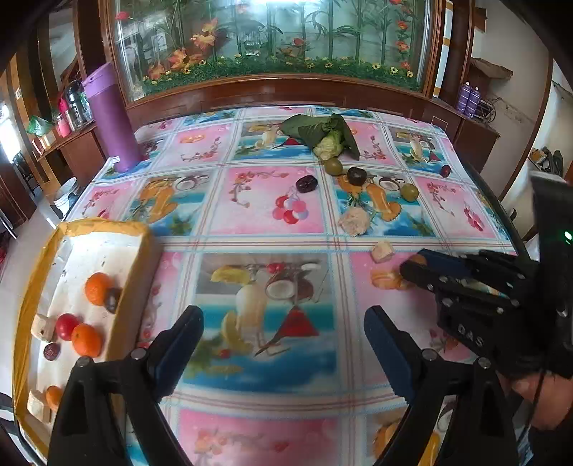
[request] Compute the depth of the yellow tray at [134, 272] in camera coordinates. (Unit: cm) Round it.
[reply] About 16 centimetres
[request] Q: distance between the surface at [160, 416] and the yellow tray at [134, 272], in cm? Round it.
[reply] About 15 centimetres
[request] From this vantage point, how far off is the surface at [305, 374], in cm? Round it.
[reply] About 15 centimetres
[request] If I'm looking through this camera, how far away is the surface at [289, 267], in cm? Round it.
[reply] About 20 centimetres
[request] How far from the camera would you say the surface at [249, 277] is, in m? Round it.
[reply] About 0.20 metres
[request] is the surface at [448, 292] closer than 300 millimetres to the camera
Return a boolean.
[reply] True
